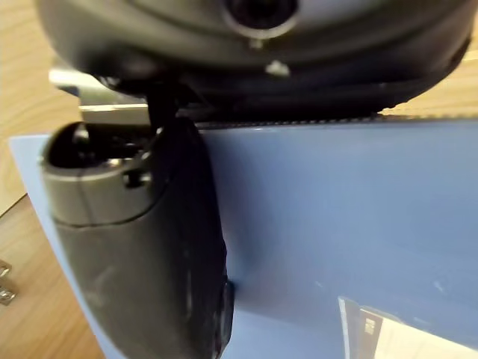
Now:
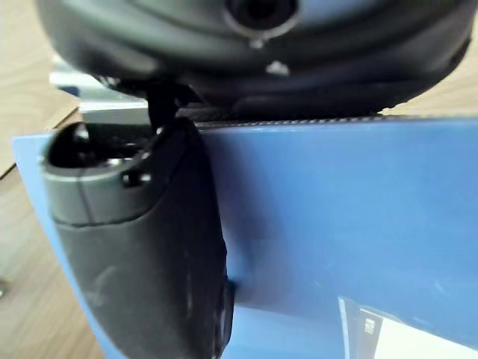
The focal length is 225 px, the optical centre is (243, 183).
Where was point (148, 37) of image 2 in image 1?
on the gripper
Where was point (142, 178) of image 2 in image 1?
on the gripper
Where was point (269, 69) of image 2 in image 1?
on the gripper
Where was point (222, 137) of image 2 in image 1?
moved
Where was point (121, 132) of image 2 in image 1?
on the gripper
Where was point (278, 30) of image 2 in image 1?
on the gripper
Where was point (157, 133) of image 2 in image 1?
on the gripper
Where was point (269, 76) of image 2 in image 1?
on the gripper
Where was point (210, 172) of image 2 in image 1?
on the gripper
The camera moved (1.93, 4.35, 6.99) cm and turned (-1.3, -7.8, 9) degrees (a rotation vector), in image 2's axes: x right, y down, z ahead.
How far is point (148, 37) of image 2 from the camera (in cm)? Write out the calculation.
In image 1: it moves with the camera, so can't triangulate
Depth ≈ 4.1 cm
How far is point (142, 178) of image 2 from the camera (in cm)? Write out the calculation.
In image 1: it moves with the camera, so can't triangulate
Depth ≈ 4.6 cm
